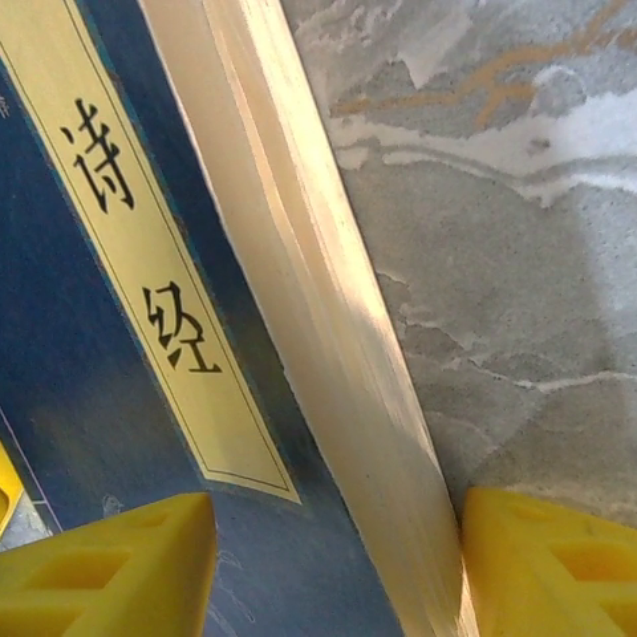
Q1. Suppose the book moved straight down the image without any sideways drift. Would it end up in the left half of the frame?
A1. Yes

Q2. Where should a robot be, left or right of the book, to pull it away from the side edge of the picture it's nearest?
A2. Right

